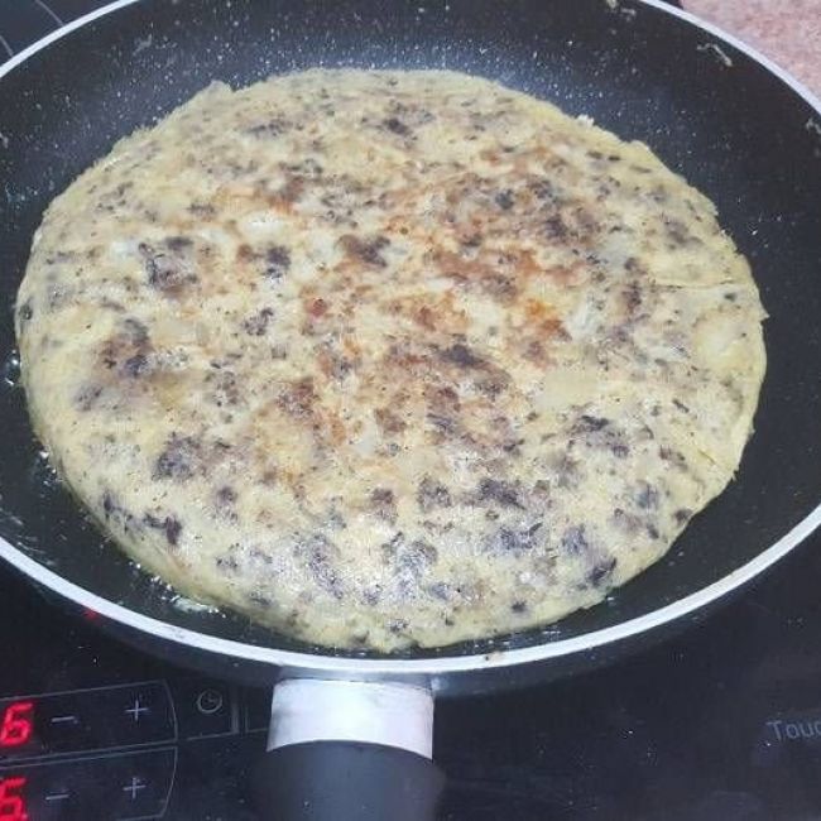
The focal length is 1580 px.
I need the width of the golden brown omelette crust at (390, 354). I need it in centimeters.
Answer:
Around 20.6 centimeters.
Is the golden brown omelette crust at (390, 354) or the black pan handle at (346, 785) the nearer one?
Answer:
The black pan handle.
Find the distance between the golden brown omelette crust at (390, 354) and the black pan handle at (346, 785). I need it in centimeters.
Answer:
Around 13.1 centimeters.
